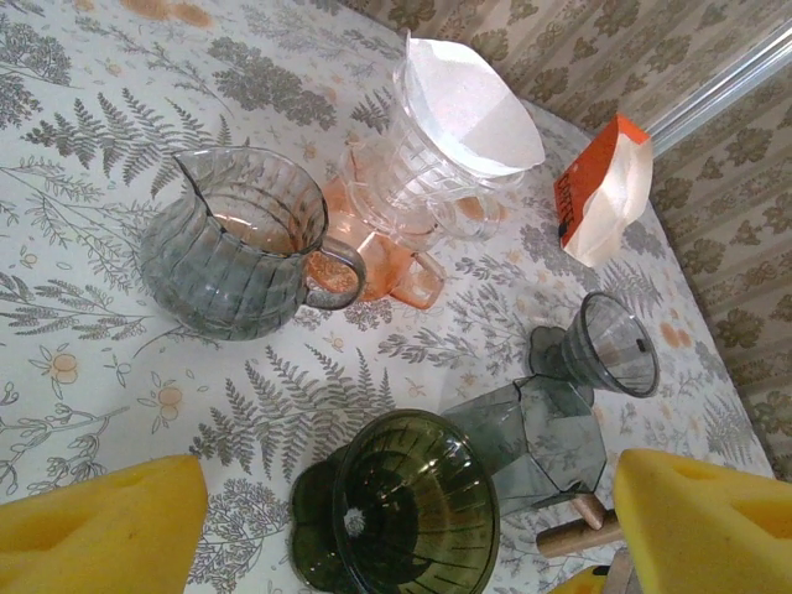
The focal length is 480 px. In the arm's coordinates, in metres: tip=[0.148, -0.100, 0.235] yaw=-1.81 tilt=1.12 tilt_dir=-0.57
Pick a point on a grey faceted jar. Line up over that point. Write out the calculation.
Grey faceted jar: pixel (538, 438)
Going straight down, the gripper lands at: (172, 557)
Offset right in the image ≈ 0.187 m
Offset up in the image ≈ 0.066 m
Image right, in the arm's axes = (cos(yaw), sin(yaw)) = (cos(-1.81), sin(-1.81)) = (-0.237, -0.972)
Image up, in the arm's axes = (-sin(yaw), cos(yaw)) = (0.972, -0.237)
Move = offset right × image right + offset up × image up = 0.187 × (-0.237, -0.972) + 0.066 × (0.972, -0.237) = (0.020, -0.197) m
Target = tip + move = (0.148, -0.100) + (0.020, -0.197) = (0.168, -0.297) m
Distance to move = √(0.020² + (-0.197)²) = 0.198 m
Lined up before the move (within 0.02 m)? 0.198 ≥ 0.02, so no
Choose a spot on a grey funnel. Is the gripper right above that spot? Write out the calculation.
Grey funnel: pixel (613, 348)
Going straight down, the gripper lands at: (172, 557)
Offset right in the image ≈ 0.364 m
Offset up in the image ≈ 0.194 m
Image right, in the arm's axes = (cos(yaw), sin(yaw)) = (cos(-1.81), sin(-1.81)) = (-0.237, -0.972)
Image up, in the arm's axes = (-sin(yaw), cos(yaw)) = (0.972, -0.237)
Move = offset right × image right + offset up × image up = 0.364 × (-0.237, -0.972) + 0.194 × (0.972, -0.237) = (0.102, -0.400) m
Target = tip + move = (0.148, -0.100) + (0.102, -0.400) = (0.250, -0.500) m
Distance to move = √(0.102² + (-0.400)²) = 0.413 m
Lined up (within 0.02 m)? 0.413 ≥ 0.02, so no
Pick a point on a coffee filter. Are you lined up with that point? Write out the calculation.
Coffee filter: pixel (470, 110)
Going straight down, the gripper lands at: (172, 557)
Offset right in the image ≈ 0.083 m
Offset up in the image ≈ 0.229 m
Image right, in the arm's axes = (cos(yaw), sin(yaw)) = (cos(-1.81), sin(-1.81)) = (-0.237, -0.972)
Image up, in the arm's axes = (-sin(yaw), cos(yaw)) = (0.972, -0.237)
Move = offset right × image right + offset up × image up = 0.083 × (-0.237, -0.972) + 0.229 × (0.972, -0.237) = (0.203, -0.135) m
Target = tip + move = (0.148, -0.100) + (0.203, -0.135) = (0.351, -0.235) m
Distance to move = √(0.203² + (-0.135)²) = 0.244 m
Lined up (within 0.02 m)? 0.244 ≥ 0.02, so no
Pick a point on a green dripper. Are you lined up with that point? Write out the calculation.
Green dripper: pixel (415, 507)
Going straight down, the gripper lands at: (172, 557)
Offset right in the image ≈ 0.134 m
Offset up in the image ≈ 0.031 m
Image right, in the arm's axes = (cos(yaw), sin(yaw)) = (cos(-1.81), sin(-1.81)) = (-0.237, -0.972)
Image up, in the arm's axes = (-sin(yaw), cos(yaw)) = (0.972, -0.237)
Move = offset right × image right + offset up × image up = 0.134 × (-0.237, -0.972) + 0.031 × (0.972, -0.237) = (-0.002, -0.138) m
Target = tip + move = (0.148, -0.100) + (-0.002, -0.138) = (0.146, -0.238) m
Distance to move = √((-0.002)² + (-0.138)²) = 0.138 m
Lined up (within 0.02 m)? 0.138 ≥ 0.02, so no
